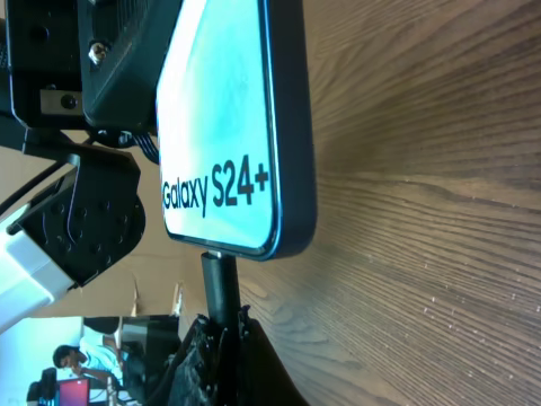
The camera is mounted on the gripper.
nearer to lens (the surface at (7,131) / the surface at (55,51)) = surface at (55,51)
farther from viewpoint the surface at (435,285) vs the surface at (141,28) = surface at (435,285)
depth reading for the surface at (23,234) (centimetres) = 20.4
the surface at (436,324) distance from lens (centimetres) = 26.2
